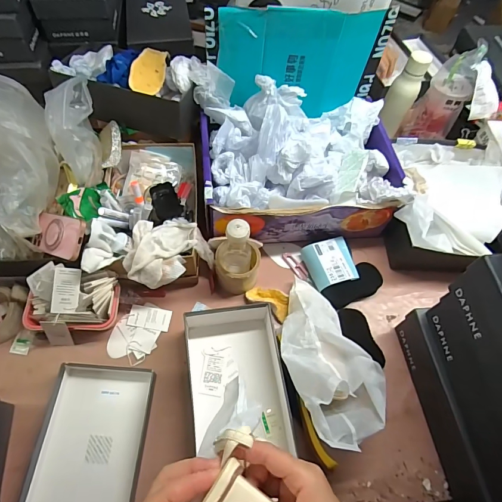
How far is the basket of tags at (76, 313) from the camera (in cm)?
63.6
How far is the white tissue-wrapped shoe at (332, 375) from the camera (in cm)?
58.6
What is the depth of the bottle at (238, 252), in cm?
65.6
